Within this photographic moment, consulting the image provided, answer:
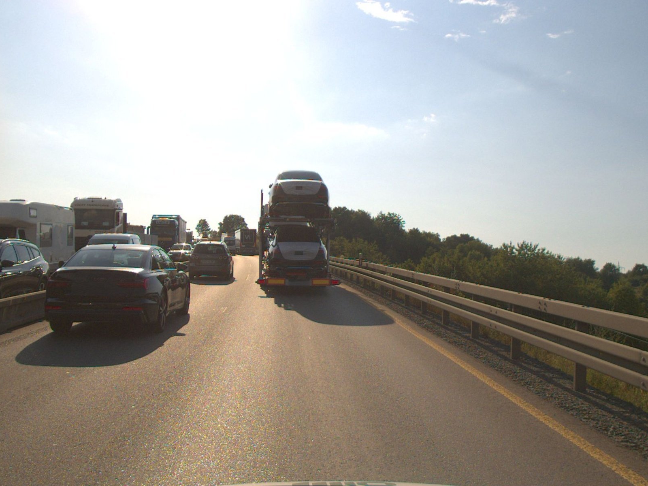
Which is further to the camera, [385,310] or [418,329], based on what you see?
[385,310]

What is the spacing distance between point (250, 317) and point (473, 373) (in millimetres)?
6742

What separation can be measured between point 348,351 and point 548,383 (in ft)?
9.67

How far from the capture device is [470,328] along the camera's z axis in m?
12.5

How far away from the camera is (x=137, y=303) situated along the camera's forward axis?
9663 millimetres

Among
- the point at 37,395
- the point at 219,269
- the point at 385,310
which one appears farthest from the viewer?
the point at 219,269

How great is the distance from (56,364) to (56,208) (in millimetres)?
18201

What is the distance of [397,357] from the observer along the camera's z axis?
9.09 meters

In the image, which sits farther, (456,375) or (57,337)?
(57,337)

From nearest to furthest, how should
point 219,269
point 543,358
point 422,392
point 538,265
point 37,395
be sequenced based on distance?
point 37,395 → point 422,392 → point 543,358 → point 219,269 → point 538,265

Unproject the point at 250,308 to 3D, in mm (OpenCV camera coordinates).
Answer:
(-1735, 1475, 15524)

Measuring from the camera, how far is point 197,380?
7.19 m

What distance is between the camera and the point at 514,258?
263ft

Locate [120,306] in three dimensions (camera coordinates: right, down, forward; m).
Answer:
(-2.97, 0.88, 9.45)

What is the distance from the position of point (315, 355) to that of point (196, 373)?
79.2 inches

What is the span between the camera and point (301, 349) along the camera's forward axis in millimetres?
9545

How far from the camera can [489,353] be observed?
31.0 ft

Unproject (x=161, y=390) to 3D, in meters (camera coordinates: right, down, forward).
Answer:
(-1.66, 1.44, 6.66)

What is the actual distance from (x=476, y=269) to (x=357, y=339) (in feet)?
236

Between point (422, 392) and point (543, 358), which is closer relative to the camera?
point (422, 392)

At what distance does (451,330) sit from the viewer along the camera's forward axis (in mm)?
12032

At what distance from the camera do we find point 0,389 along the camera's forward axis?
6.62 m

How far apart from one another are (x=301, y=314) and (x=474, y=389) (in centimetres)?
759
